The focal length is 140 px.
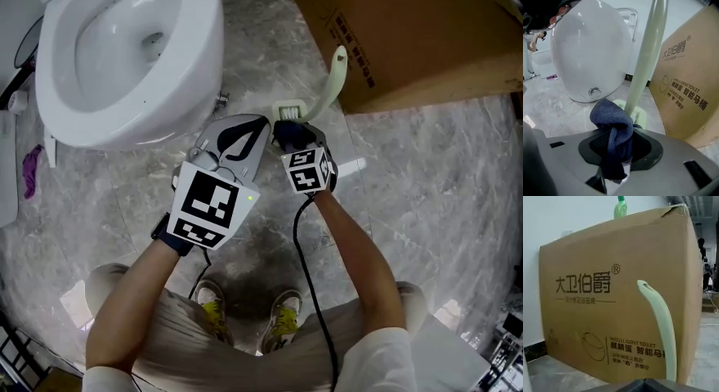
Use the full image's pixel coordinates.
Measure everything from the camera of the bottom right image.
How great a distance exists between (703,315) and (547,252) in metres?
1.98

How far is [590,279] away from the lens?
53.4 cm

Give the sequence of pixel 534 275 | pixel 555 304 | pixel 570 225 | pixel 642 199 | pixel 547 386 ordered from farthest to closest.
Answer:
pixel 642 199 → pixel 570 225 → pixel 534 275 → pixel 555 304 → pixel 547 386

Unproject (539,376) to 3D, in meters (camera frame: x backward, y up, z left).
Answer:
(-0.581, -0.378, 0.402)

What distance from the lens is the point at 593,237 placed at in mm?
523

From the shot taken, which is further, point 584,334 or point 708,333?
point 708,333

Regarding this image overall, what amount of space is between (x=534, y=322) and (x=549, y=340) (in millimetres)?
131

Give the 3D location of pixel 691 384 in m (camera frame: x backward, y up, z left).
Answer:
(-0.462, -0.366, -0.276)

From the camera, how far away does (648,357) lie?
425mm

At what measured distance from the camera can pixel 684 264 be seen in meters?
0.36

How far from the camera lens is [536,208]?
73.8 cm

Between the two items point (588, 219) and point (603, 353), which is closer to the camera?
point (603, 353)

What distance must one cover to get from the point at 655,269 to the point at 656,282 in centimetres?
3.6

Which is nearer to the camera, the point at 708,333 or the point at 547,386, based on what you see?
the point at 547,386

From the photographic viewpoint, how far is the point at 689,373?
0.50 metres

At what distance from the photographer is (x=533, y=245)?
29.76 inches

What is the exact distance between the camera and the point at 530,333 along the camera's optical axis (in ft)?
2.45

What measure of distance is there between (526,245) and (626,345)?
2.437 ft

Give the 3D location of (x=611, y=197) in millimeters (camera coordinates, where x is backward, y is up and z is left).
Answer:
(-1306, 962, 123)

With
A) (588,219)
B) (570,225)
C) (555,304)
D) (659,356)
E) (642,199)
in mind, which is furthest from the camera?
(642,199)

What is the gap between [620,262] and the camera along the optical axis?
18.12 inches

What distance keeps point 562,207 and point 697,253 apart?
2.960 ft

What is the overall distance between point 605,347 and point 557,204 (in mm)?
925
